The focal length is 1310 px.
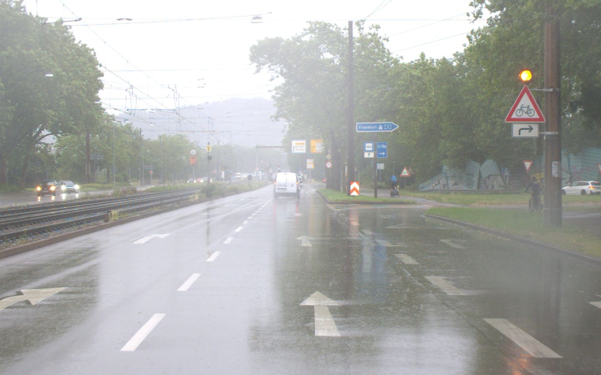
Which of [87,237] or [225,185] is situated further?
[225,185]

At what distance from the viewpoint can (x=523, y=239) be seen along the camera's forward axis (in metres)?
32.9

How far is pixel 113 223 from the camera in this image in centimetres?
3480

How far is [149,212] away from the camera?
45435mm

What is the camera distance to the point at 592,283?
36.1 metres

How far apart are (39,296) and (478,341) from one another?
71.5 feet

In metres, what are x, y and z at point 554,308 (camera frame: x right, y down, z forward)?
(7.06, 3.35, 36.36)

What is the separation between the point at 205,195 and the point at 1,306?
5252cm

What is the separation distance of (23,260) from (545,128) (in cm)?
1805

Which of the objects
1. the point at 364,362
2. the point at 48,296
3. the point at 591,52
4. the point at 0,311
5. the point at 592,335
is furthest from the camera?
the point at 364,362

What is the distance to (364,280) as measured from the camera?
254 feet

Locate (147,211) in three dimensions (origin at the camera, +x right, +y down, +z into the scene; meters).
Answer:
(-5.29, 0.83, 45.33)

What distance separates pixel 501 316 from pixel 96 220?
11654 millimetres

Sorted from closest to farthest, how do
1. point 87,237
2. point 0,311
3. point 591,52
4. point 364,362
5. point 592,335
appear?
point 0,311, point 87,237, point 592,335, point 591,52, point 364,362

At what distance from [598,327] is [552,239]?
22.8ft

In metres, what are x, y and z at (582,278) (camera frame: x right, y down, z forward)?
(7.76, 2.51, 36.14)

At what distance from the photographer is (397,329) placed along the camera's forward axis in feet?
253

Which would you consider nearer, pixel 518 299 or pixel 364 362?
pixel 518 299

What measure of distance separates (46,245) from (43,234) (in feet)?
16.0

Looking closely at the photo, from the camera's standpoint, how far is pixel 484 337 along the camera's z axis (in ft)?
120

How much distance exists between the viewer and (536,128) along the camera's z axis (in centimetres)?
3642

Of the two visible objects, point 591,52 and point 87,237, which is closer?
point 87,237

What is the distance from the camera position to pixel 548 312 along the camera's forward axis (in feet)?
120
